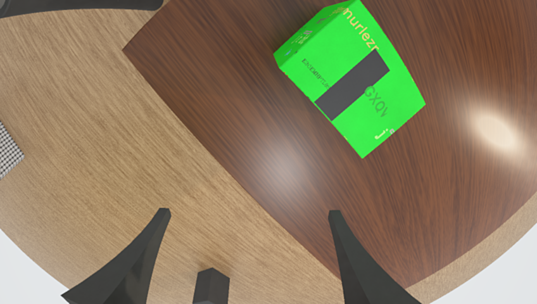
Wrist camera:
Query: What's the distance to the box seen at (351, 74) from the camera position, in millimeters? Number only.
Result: 157
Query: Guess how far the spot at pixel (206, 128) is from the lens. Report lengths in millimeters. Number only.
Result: 283
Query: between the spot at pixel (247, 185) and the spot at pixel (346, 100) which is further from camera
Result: spot at pixel (247, 185)
